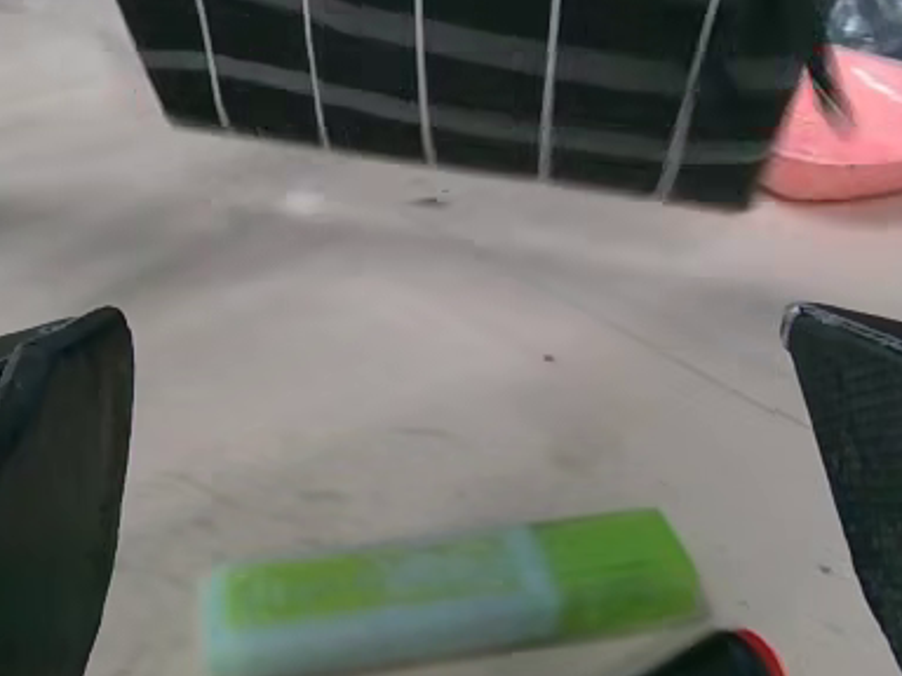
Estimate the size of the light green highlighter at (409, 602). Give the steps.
Real size ≈ 10.9 cm
Endpoints: (203, 630), (692, 564)
Size in pixels = √((692 - 203)² + (630 - 564)²) = 493 px
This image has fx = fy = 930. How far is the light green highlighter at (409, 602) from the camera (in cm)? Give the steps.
Depth = focal length × real size / size in pixels = 930 × 10.9 / 493 = 20.6 cm
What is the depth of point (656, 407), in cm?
27.3
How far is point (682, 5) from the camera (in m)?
0.235
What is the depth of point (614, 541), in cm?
21.2
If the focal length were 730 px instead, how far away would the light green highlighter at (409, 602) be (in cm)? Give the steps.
Depth = focal length × real size / size in pixels = 730 × 10.9 / 493 = 16.1 cm
